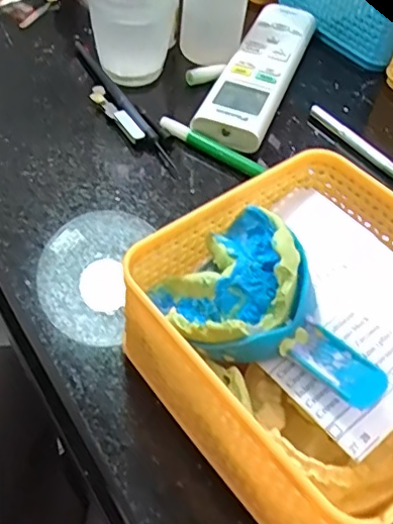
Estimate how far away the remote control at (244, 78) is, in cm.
42.3
